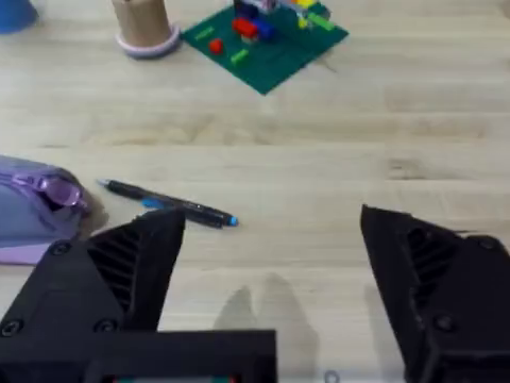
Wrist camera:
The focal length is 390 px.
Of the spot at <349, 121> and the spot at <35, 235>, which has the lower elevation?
the spot at <349, 121>
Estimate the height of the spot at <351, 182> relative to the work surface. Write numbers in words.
zero centimetres
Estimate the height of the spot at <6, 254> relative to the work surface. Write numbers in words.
two centimetres
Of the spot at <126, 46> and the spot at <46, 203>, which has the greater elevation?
the spot at <46, 203>
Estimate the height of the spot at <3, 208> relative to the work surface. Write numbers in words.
seven centimetres
